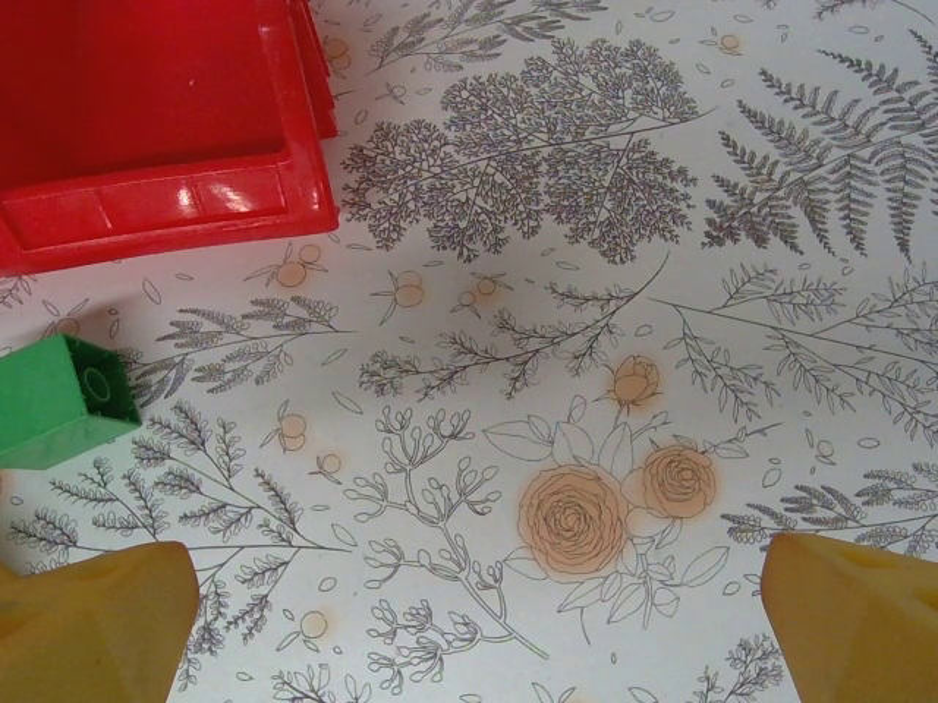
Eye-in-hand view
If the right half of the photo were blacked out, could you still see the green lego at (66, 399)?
Yes.
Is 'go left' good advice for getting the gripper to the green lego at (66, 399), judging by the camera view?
Yes.
